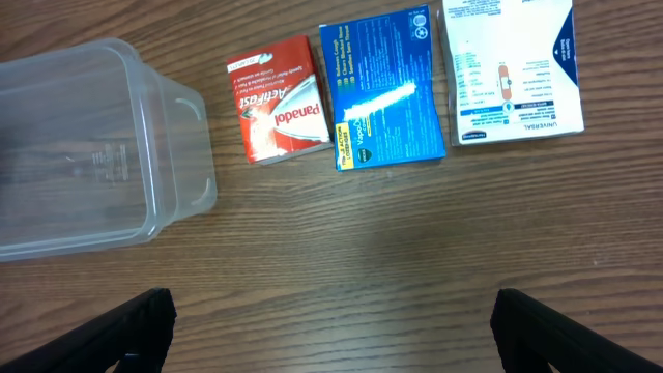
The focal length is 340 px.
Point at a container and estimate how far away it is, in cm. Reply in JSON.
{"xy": [93, 155], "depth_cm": 33.4}
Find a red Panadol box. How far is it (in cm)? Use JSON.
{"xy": [277, 98], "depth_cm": 26.5}
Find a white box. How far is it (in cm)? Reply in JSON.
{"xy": [510, 67], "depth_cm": 22.4}
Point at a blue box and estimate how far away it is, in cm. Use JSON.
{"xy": [382, 88], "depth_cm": 24.7}
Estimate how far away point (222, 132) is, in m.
0.307
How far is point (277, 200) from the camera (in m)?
0.300
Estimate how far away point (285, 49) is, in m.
0.262
